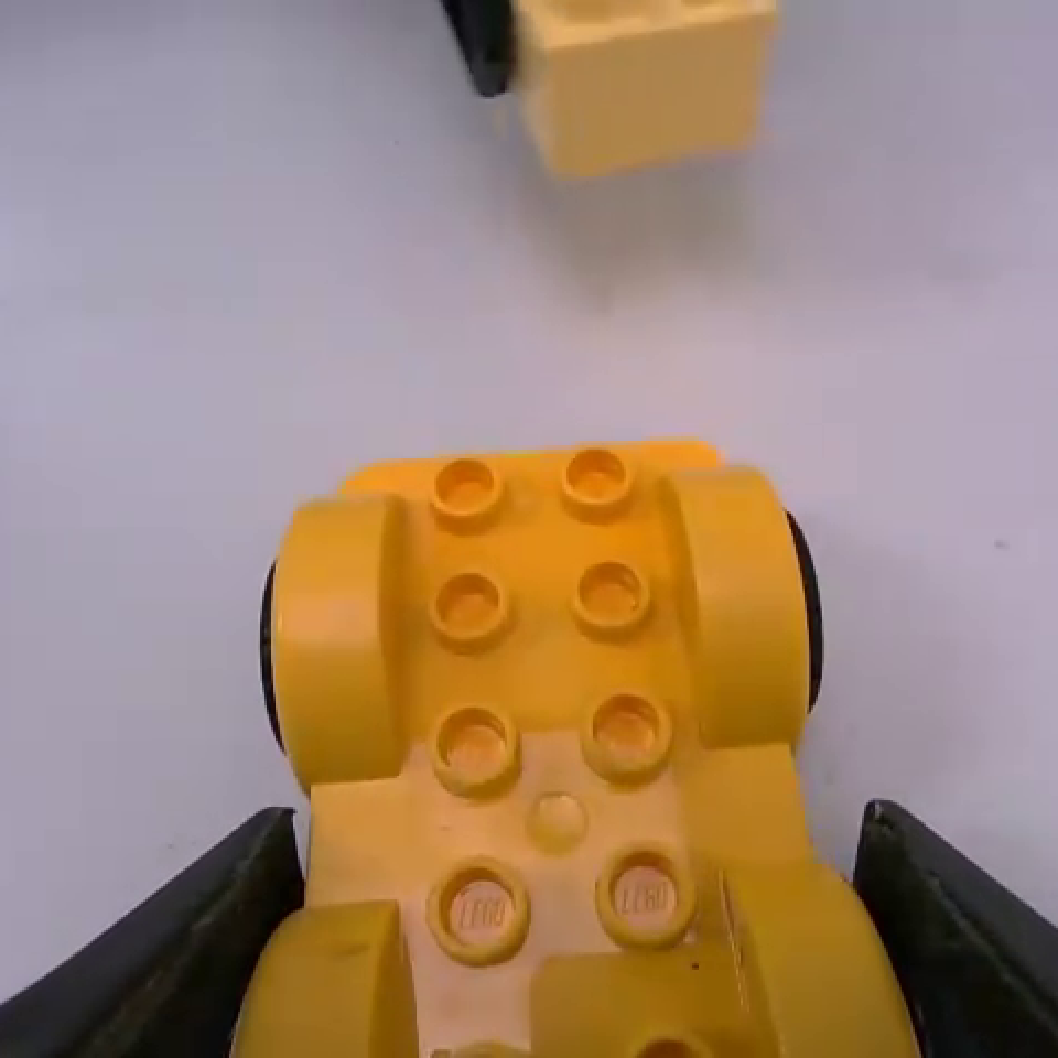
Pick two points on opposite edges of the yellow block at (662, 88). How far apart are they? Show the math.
Actual size ≈ 3.4 cm
Endpoints: (519, 88), (761, 88)
Apparent size = 761 − 519 = 242 px
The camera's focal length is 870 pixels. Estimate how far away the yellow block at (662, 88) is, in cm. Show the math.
Distance = focal length × actual size / apparent size = 870 × 3.4 / 242 = 12.2 cm
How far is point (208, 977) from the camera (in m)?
0.072
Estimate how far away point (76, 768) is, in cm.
11.4
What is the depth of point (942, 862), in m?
0.077
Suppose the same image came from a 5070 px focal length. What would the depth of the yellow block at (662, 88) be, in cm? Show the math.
Distance = focal length × actual size / apparent size = 5070 × 3.4 / 242 = 71.2 cm
